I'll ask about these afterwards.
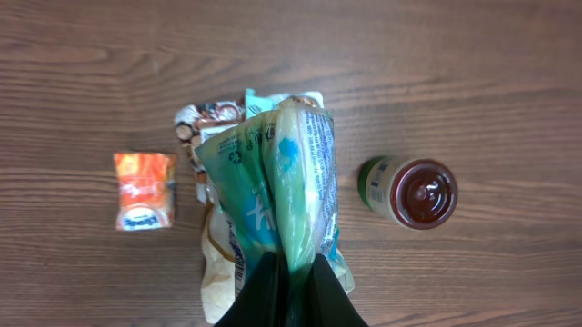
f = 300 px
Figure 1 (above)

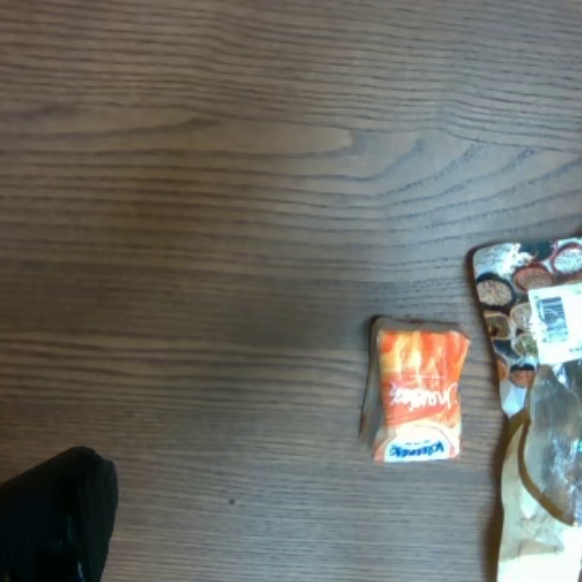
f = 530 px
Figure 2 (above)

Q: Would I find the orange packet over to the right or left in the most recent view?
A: right
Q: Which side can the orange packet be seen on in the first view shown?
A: left
